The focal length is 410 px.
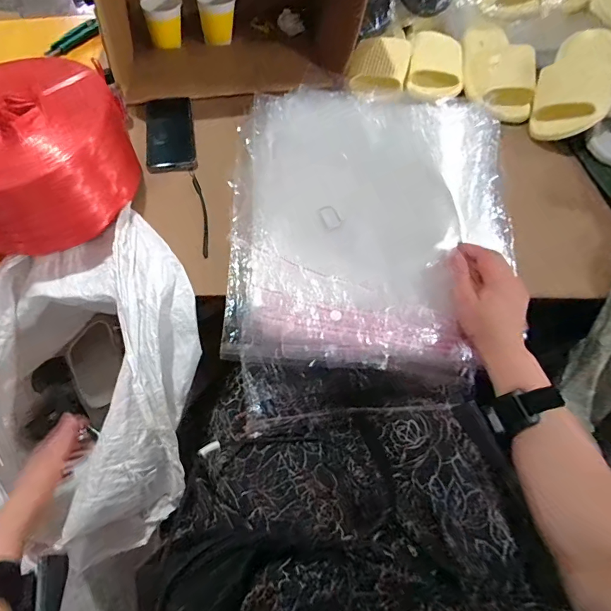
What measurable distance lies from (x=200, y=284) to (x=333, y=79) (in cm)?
46.9

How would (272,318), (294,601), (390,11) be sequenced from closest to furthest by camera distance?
(294,601) < (272,318) < (390,11)

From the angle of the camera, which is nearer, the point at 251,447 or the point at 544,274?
the point at 251,447

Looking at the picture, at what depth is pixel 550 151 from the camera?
75.7 centimetres

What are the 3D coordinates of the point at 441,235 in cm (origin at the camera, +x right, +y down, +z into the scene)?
(18.0, -10.0, 58.8)

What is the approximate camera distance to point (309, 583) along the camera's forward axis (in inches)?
14.84

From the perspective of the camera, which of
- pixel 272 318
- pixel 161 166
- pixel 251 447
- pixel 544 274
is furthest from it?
pixel 544 274

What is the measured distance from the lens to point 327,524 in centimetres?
47.1

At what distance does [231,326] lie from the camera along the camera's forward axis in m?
0.488

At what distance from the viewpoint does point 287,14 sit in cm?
80.3

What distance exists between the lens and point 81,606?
2.877 ft

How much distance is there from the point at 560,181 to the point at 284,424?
0.616m

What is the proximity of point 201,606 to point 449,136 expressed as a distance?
2.246 feet

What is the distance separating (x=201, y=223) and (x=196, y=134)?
19.8 centimetres

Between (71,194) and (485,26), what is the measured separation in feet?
2.872

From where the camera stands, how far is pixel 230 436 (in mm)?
541

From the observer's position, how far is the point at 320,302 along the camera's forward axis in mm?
495

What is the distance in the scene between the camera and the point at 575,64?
2.578 feet

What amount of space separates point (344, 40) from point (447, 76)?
0.703 feet

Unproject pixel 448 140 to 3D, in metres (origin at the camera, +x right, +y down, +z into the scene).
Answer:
(0.216, -0.260, 0.655)

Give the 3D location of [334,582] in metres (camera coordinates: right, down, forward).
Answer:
(0.019, 0.233, 0.371)

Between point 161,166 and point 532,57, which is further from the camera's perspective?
point 532,57

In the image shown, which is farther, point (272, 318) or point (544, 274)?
point (544, 274)
